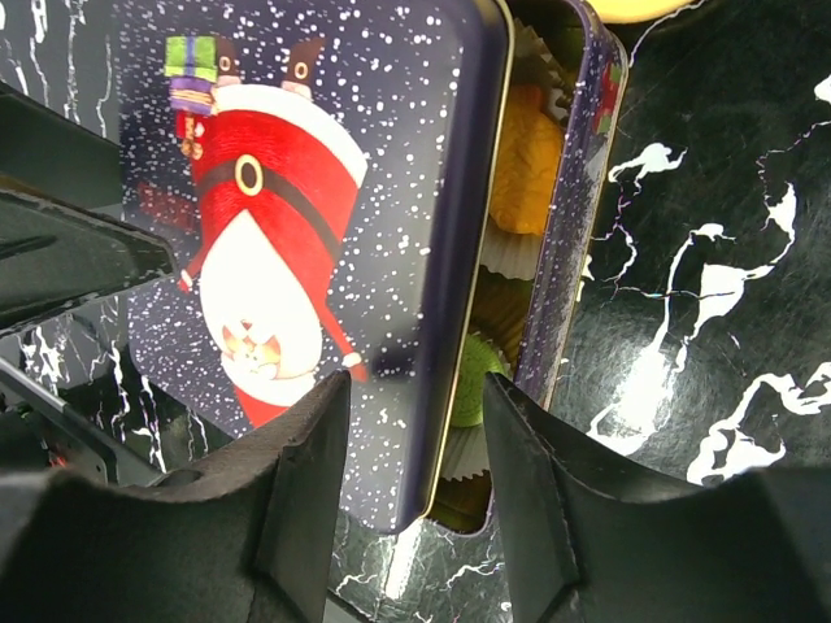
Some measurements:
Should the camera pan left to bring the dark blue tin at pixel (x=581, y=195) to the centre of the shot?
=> No
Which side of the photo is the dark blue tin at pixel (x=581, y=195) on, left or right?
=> Right
